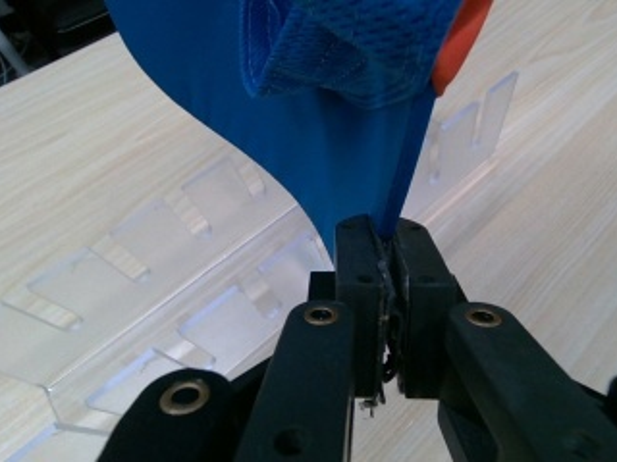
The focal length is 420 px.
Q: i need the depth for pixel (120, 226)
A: About 201 millimetres.
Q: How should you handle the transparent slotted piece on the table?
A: Gently, without bending it
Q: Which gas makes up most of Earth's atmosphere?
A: Nitrogen
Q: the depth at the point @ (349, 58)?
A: About 88 millimetres.
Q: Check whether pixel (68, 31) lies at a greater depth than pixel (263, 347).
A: Yes.
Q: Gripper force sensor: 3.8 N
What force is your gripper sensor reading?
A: The gripper force sensor reads 3.8 N.
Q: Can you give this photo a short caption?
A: Black gripper holding a blue item over clear plastic
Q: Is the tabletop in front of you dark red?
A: No, it is a pale wood colour.
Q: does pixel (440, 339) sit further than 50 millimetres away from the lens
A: Yes.
